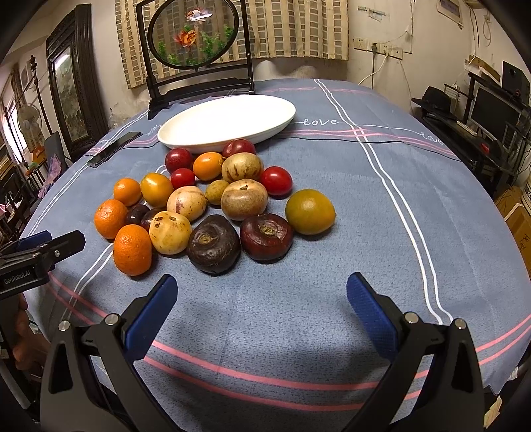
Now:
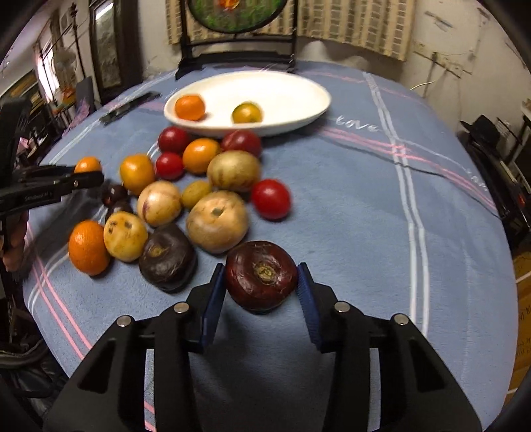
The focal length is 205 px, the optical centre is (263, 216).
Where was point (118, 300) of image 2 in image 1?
hidden
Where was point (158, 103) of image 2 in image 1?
[143, 139]
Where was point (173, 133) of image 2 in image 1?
[177, 153]
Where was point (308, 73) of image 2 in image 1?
[266, 92]
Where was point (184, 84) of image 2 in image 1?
[160, 121]
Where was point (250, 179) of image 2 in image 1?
[258, 170]
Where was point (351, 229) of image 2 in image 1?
[340, 190]
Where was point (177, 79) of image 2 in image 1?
[150, 118]
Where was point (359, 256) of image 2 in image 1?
[352, 204]
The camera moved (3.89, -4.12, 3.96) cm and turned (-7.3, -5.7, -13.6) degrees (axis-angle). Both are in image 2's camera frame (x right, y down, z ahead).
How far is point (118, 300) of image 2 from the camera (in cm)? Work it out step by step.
Match in image 1: hidden, so can't triangulate
Estimated depth ≈ 11.5 cm
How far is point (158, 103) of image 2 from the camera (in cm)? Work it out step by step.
Match in image 1: (143, 139)
Lens distortion: too large to triangulate
Estimated depth ≈ 34.2 cm
